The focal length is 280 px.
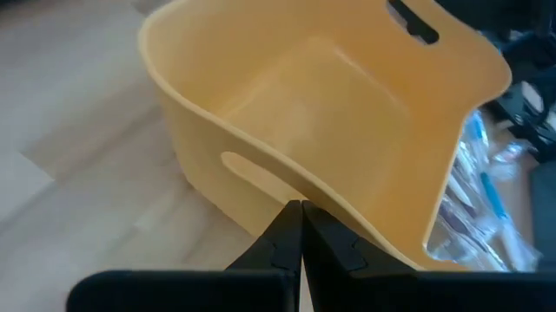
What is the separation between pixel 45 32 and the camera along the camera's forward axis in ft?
0.558

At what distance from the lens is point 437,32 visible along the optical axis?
206 millimetres

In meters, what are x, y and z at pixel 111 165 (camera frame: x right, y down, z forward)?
(-0.096, 0.004, 0.160)

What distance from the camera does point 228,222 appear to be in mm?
180

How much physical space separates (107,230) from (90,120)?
6.5 centimetres

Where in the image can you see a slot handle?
[253,169]

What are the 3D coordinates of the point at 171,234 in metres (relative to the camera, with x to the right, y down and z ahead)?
(-0.063, 0.044, 0.162)

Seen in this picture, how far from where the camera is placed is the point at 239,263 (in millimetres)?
61

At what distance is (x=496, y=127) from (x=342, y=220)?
0.427 m

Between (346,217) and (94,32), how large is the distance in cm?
20.0

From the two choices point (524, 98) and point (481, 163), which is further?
point (524, 98)

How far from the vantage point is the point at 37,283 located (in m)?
0.128

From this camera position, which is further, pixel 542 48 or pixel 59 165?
pixel 542 48

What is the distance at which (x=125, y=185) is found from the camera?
0.526 ft

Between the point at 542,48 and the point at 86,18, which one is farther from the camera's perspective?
the point at 542,48

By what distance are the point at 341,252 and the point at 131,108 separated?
6.45 inches

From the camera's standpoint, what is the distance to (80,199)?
0.483 feet

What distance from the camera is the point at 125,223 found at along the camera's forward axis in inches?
6.05
